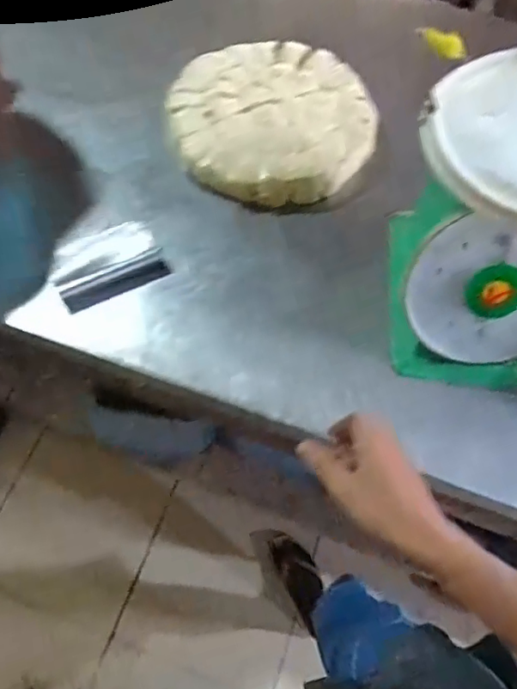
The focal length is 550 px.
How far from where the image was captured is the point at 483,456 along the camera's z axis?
68.7 centimetres

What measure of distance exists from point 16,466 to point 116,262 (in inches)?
35.73

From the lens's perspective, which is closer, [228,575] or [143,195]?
[143,195]

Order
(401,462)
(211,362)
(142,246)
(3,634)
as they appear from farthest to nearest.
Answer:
(3,634)
(142,246)
(211,362)
(401,462)

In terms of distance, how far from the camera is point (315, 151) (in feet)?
2.593

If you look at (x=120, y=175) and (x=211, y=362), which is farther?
(x=120, y=175)

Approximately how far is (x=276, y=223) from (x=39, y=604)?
1071 millimetres

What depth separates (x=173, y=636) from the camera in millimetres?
1246

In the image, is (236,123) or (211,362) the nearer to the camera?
(211,362)

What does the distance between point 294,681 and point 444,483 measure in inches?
31.74

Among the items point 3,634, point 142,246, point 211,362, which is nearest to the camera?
point 211,362

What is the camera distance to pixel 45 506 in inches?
56.22

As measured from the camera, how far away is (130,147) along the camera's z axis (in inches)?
31.96

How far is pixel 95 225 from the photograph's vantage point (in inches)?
30.66

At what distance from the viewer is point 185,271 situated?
2.434 feet

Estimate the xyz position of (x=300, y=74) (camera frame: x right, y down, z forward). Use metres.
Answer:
(0.064, -0.413, 0.835)

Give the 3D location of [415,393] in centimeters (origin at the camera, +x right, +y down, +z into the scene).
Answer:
(19.9, 6.1, 69.3)

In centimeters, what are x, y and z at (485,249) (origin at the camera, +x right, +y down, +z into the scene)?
(25.3, -10.6, 60.9)

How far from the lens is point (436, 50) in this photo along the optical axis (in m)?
0.920

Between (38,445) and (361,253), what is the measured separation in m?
1.061

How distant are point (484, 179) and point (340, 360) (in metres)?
0.280

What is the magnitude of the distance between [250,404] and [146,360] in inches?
5.69

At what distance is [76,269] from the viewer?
0.746 meters
